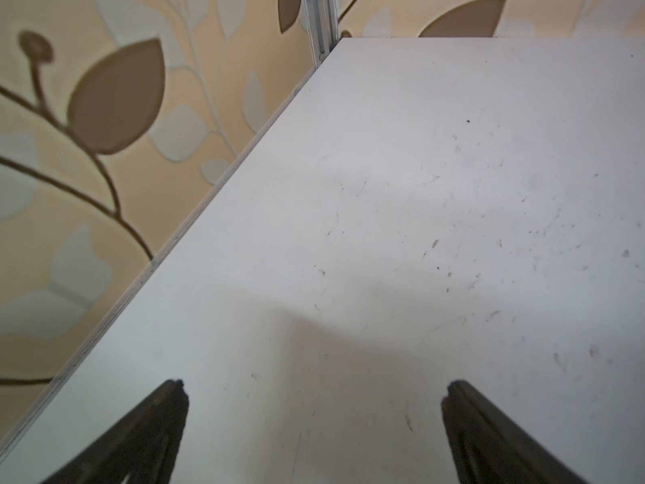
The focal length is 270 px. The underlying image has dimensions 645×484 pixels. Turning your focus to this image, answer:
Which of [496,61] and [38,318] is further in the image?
[496,61]

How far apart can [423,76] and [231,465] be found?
1.253ft

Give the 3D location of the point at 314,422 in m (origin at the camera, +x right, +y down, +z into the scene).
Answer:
(-0.004, 0.094, 0.151)

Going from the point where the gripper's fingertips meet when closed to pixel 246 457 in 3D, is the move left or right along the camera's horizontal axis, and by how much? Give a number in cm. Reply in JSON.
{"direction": "left", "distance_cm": 3.9}

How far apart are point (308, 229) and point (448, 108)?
19.1cm

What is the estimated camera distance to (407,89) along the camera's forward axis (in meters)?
0.310

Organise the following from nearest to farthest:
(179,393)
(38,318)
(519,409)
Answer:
(179,393) → (519,409) → (38,318)

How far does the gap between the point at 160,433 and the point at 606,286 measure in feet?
0.760

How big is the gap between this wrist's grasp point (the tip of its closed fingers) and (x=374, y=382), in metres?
0.073

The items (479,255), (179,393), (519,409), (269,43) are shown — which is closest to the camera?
(179,393)

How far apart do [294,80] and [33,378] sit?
16.78 inches

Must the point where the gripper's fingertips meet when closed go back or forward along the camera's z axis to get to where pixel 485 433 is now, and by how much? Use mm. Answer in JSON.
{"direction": "back", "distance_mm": 21}

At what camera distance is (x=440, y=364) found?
0.155 meters

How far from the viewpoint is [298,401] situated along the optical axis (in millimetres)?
157

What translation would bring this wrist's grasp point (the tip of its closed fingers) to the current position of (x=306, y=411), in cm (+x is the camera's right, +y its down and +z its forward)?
(-0.7, 4.0, 5.9)

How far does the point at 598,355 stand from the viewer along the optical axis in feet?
0.473

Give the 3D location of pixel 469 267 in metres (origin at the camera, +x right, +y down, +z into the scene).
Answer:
(0.098, 0.016, 0.183)

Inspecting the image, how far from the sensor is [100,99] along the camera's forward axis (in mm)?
203

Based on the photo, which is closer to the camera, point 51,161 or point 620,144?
point 51,161

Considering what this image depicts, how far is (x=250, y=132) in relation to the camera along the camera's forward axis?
0.349 metres

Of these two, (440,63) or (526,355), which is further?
(440,63)

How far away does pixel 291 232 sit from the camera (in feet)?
0.743

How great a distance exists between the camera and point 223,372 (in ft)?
0.572

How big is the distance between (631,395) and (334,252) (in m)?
0.170

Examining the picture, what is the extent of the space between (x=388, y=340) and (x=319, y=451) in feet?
0.221

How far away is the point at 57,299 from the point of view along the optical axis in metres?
0.214

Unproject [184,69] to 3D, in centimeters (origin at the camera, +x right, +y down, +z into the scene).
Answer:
(-13.4, -15.6, 25.6)
